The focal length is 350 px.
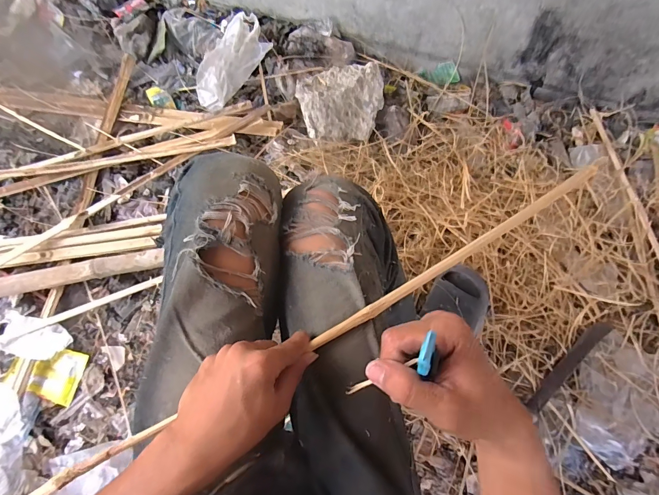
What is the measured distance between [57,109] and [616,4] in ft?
4.417

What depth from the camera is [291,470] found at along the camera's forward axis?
1.250 ft

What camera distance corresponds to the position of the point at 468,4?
2.682 feet

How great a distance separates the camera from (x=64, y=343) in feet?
2.349

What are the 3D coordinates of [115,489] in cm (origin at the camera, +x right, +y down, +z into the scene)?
(-16.7, 18.9, 27.1)

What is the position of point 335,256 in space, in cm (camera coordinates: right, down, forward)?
(0.7, 1.0, 37.1)

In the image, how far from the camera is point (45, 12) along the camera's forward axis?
999 mm

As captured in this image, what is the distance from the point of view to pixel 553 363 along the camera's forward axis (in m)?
0.737

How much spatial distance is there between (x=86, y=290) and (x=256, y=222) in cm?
63.8

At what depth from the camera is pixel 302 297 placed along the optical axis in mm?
376

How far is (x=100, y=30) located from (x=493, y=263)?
124.6cm

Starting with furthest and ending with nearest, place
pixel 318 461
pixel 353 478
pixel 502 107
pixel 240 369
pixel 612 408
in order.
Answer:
pixel 502 107 > pixel 612 408 > pixel 318 461 > pixel 353 478 > pixel 240 369

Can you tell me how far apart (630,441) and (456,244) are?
0.504 m

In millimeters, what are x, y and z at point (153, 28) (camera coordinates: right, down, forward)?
(-509, -632, 1001)

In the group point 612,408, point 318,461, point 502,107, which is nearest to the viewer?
point 318,461

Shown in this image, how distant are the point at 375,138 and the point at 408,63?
288 millimetres

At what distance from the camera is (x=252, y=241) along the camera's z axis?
35.6 cm

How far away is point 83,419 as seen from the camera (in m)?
0.696

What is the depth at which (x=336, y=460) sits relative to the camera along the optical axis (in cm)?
34.7

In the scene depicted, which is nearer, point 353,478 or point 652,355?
point 353,478

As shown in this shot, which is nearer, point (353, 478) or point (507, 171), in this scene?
point (353, 478)

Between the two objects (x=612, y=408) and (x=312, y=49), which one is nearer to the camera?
(x=612, y=408)

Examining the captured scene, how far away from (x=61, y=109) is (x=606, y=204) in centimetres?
140.6
